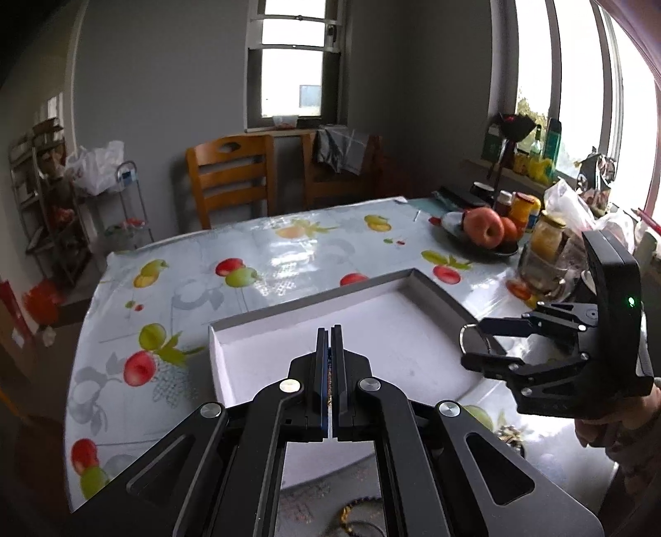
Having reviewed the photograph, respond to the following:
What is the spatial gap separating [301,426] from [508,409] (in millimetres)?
277

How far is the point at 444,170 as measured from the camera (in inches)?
43.36

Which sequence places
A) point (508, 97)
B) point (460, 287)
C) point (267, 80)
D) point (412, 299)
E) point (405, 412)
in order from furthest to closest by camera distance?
point (267, 80)
point (508, 97)
point (460, 287)
point (412, 299)
point (405, 412)

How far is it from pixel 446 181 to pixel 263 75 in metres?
1.08

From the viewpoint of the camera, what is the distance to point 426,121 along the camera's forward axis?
1103 mm

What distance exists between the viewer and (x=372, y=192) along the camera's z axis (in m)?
1.29

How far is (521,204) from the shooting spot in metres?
0.51

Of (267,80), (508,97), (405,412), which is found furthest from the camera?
(267,80)

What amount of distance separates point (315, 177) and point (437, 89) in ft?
2.63

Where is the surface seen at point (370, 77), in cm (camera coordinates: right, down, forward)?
(21.6, -106.9, 107.7)

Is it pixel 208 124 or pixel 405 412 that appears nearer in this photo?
pixel 405 412

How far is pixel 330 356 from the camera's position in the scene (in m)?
0.10

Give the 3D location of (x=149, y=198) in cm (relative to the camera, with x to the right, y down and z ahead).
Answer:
(-87.4, -36.2, 96.3)

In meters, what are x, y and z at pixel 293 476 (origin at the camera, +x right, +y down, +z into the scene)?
(-0.032, 0.172, 0.163)

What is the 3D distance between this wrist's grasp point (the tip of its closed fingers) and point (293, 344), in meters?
0.17

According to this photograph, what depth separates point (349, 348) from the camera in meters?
0.28

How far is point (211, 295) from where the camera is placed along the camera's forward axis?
34.9 centimetres

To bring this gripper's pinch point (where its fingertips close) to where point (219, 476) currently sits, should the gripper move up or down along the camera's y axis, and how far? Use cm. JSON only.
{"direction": "down", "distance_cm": 2.3}

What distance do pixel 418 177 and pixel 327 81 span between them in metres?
0.74

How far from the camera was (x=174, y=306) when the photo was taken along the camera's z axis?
324mm

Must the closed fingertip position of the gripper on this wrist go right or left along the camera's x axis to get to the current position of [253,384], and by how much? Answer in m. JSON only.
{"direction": "left", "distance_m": 0.080}

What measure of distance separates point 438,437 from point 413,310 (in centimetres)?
29.1

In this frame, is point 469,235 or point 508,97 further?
point 508,97

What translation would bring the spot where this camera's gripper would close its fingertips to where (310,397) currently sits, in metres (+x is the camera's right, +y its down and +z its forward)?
(-0.007, 0.007, -0.053)

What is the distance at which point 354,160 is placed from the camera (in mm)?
1140

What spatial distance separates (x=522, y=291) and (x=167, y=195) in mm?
1381

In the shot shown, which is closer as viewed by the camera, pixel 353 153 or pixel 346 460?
pixel 346 460
